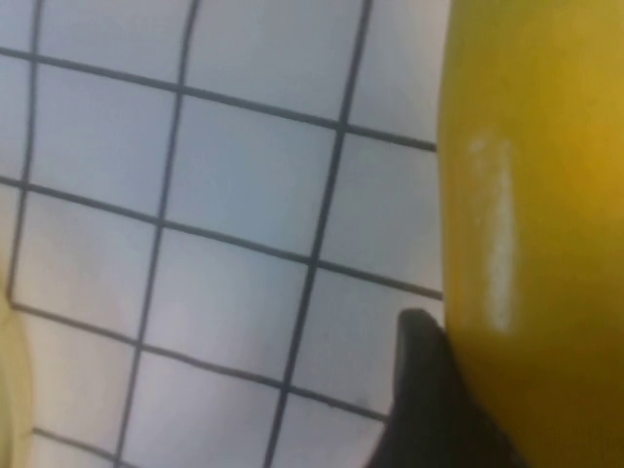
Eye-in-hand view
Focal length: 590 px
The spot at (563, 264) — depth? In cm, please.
9.0 centimetres
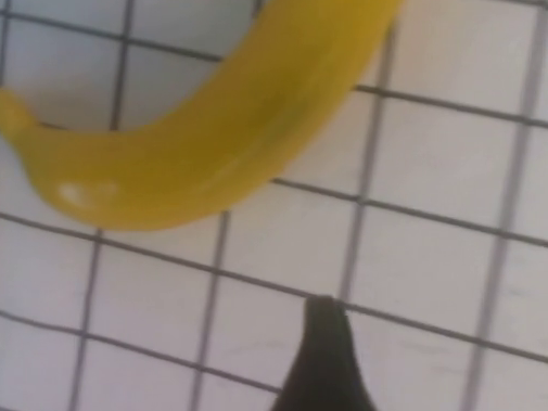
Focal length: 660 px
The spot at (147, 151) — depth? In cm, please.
22.6 centimetres
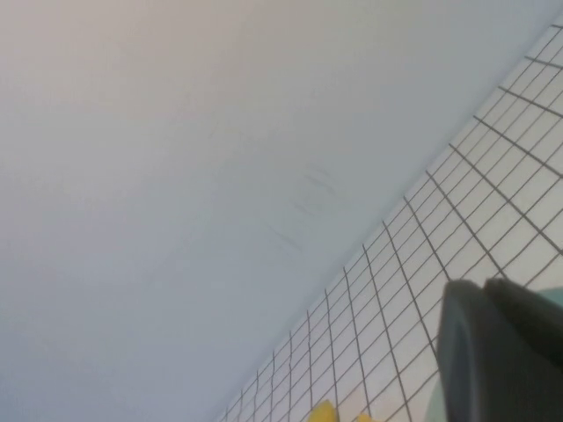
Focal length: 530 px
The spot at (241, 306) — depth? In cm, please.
87.2 centimetres
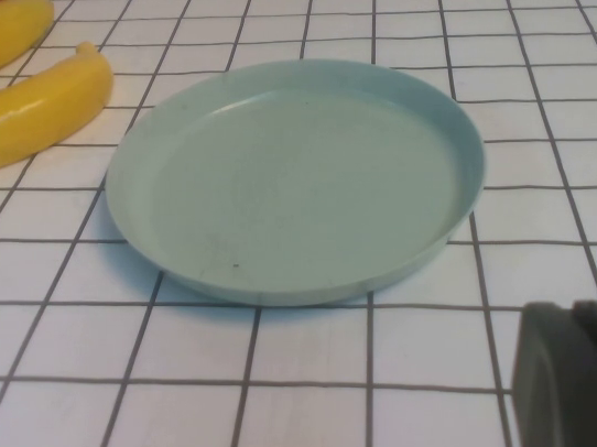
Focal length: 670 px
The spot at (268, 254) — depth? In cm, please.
33.0 centimetres
